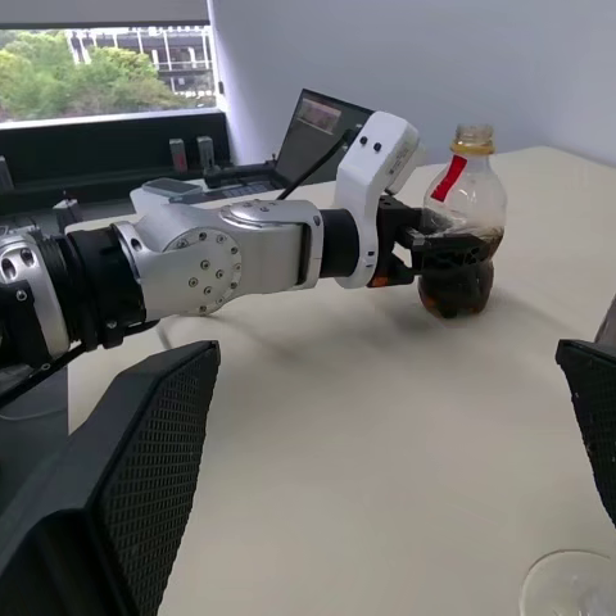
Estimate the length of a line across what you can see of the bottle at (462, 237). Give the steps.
Actual span ≈ 15.2 cm
Opposite edges: (458, 314), (469, 124)
Apparent span = √((469 - 458)² + (314 - 124)²) = 190 px
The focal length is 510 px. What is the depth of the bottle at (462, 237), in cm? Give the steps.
Depth = focal length · actual span / apparent span = 510 · 15.2 / 190 = 40.8 cm
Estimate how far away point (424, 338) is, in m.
0.414
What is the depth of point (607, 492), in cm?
8.6
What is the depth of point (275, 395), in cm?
35.8
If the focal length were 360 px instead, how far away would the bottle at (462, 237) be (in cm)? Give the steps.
Depth = focal length · actual span / apparent span = 360 · 15.2 / 190 = 28.8 cm
